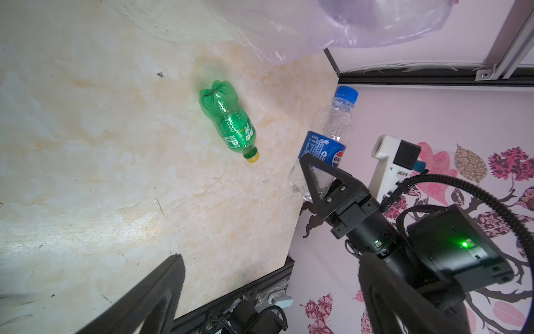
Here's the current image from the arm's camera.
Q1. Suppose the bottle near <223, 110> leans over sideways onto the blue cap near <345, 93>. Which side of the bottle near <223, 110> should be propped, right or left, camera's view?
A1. right

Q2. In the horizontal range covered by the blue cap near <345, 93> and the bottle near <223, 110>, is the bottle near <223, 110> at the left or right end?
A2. left

